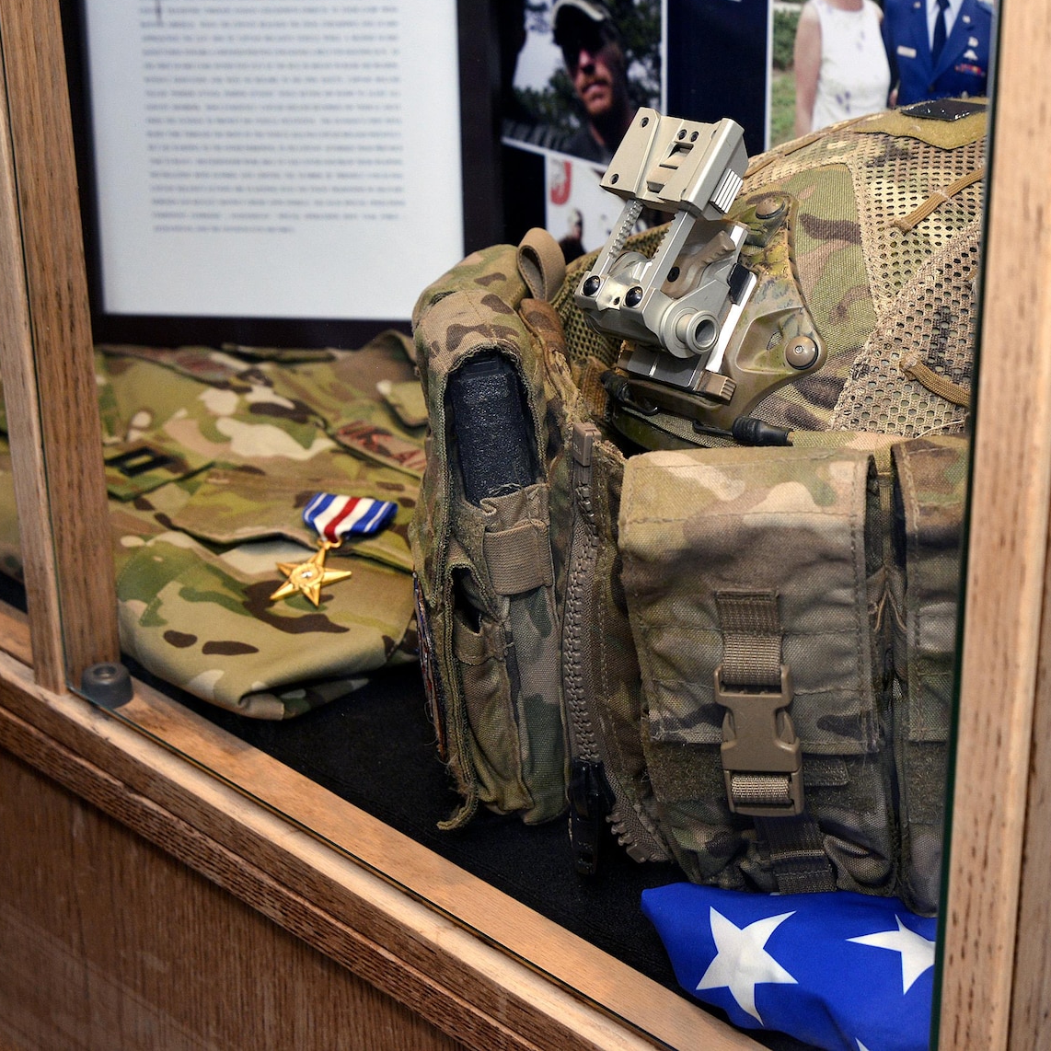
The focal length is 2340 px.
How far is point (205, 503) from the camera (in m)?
1.20
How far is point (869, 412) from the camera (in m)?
0.95
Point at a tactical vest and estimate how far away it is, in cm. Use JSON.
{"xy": [838, 560], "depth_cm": 85.0}
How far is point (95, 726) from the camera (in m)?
1.01
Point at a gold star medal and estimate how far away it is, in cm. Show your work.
Position in the image: (332, 534)
Opposite edges: (282, 598), (367, 497)
Size in the image = sqrt((367 - 282)**2 + (598 - 497)**2) = 132 px
Actual size ~ 6.7 cm
Depth = focal length * actual size / size in the image = 2340 * 6.7 / 132 = 118.8 cm
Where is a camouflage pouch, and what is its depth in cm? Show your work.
Position in the image: (489, 539)
Opposite edges: (472, 258), (500, 810)
Size in the image = sqrt((500 - 472)**2 + (810 - 258)**2) = 553 px
Actual size ~ 23.0 cm
Depth = focal length * actual size / size in the image = 2340 * 23.0 / 553 = 97.3 cm
